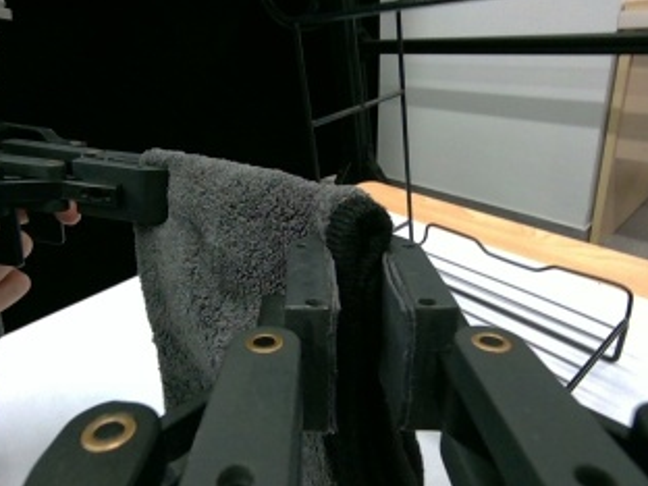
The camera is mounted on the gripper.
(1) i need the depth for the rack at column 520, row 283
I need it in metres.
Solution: 0.445
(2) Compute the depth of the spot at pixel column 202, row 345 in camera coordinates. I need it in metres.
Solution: 0.164
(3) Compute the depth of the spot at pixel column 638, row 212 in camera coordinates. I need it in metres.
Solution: 1.667
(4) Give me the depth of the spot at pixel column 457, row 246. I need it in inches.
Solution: 20.5
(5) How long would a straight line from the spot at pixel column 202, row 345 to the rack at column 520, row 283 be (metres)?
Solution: 0.367
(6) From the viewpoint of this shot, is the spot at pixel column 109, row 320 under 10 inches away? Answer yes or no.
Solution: No.
